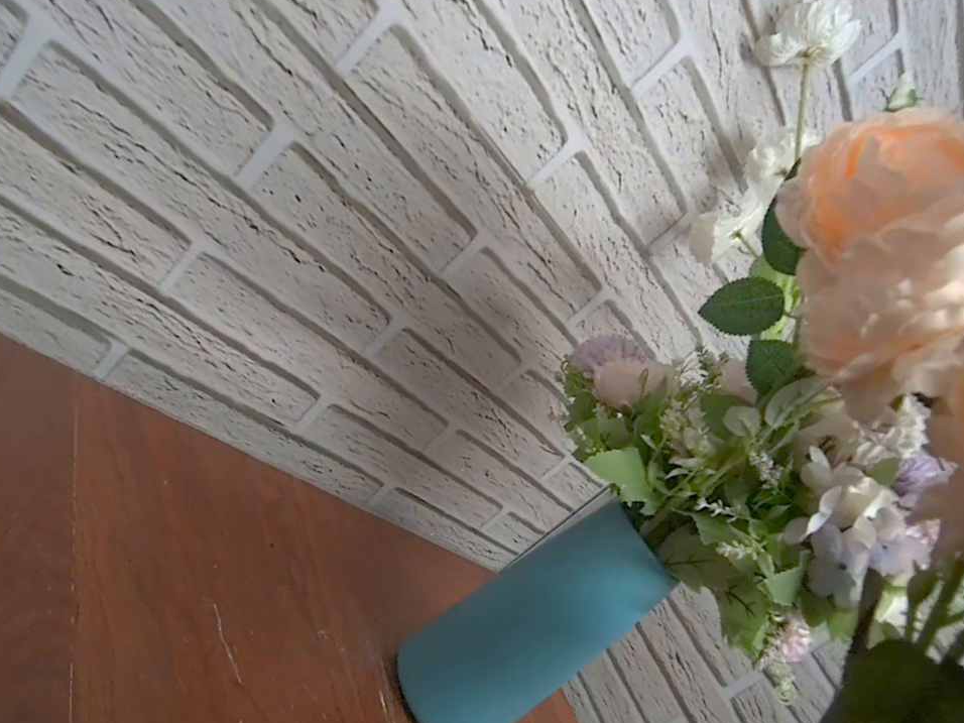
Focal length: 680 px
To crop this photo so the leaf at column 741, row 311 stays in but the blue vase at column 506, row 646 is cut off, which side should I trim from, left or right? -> Left
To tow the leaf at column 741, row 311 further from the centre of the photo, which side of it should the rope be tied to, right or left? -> Right
